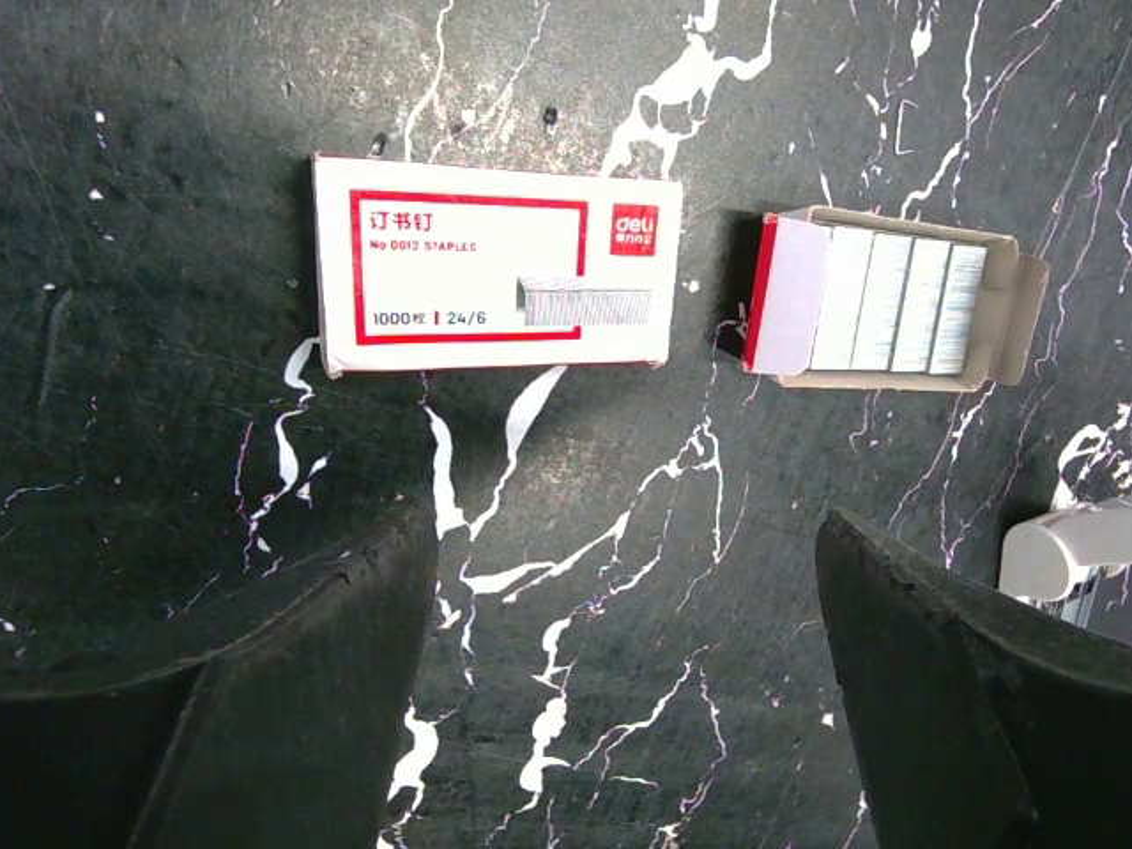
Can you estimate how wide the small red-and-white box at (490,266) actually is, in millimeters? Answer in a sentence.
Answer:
Side to side, the width of the small red-and-white box at (490,266) is about 35 millimeters.
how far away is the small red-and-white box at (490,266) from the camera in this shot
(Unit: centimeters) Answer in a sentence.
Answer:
In camera coordinates, the small red-and-white box at (490,266) has a depth of 14.1 centimeters.
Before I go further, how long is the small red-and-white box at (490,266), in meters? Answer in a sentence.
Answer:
The longest side of the small red-and-white box at (490,266) is approximately 0.067 meters.
